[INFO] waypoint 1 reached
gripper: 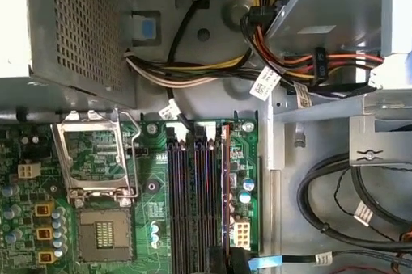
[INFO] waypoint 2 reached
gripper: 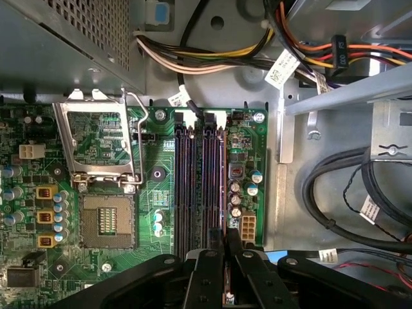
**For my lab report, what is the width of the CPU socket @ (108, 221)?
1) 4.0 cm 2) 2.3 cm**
1) 4.0 cm

